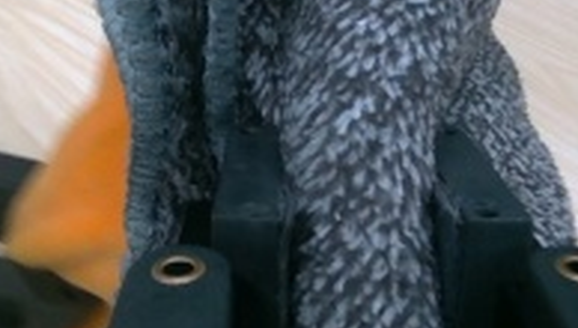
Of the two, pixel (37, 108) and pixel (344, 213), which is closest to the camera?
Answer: pixel (344, 213)
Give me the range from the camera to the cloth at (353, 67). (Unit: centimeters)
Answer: 8.0 cm
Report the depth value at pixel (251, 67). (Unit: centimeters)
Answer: 9.1 cm
